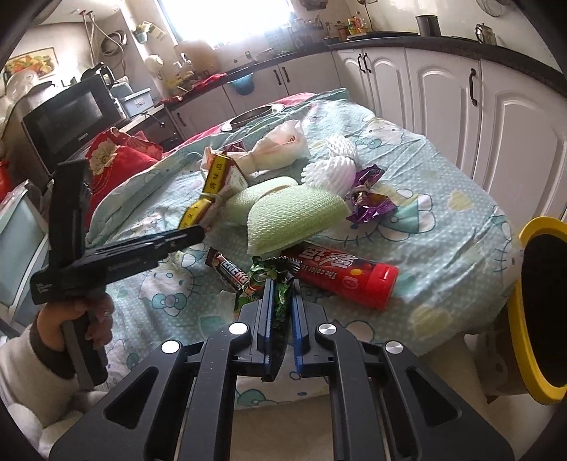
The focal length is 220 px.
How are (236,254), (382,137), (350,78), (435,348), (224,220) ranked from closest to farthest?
(435,348)
(236,254)
(224,220)
(382,137)
(350,78)

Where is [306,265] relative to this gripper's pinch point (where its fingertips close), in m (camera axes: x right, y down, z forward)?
(0.017, -0.012, 0.029)

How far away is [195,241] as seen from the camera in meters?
0.197

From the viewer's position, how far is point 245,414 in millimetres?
134

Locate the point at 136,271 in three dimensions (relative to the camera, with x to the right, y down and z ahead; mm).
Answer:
(-108, 28, 133)

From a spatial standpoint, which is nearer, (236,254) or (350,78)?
(236,254)

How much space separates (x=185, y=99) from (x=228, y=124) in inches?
41.75

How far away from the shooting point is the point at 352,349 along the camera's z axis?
2.58 inches

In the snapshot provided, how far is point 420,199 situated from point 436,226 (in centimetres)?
4.1

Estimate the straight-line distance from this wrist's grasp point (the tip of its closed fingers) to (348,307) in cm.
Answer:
5.4

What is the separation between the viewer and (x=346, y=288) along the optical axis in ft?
0.460

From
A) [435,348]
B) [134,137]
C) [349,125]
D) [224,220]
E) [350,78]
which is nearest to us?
[435,348]

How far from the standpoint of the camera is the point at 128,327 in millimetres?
200

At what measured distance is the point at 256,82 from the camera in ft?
4.135

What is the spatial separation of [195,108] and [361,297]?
1669 mm

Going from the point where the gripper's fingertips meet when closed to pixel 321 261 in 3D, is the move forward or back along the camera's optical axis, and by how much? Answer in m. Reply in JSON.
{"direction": "forward", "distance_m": 0.026}

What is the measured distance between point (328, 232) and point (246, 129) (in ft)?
1.215

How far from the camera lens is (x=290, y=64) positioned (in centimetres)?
120.6

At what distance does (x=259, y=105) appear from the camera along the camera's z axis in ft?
4.525

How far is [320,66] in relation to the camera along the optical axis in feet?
4.036

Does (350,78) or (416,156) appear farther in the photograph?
(350,78)

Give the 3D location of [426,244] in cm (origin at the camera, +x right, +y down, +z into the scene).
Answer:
(12.5, 1.0, 15.8)

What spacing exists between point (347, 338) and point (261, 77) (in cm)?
164.0

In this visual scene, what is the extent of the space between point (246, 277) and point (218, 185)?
115mm

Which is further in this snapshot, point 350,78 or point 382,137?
point 350,78

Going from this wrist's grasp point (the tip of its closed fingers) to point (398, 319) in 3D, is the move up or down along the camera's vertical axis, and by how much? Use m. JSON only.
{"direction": "down", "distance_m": 0.025}

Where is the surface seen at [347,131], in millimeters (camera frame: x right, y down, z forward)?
(113, -174, 333)
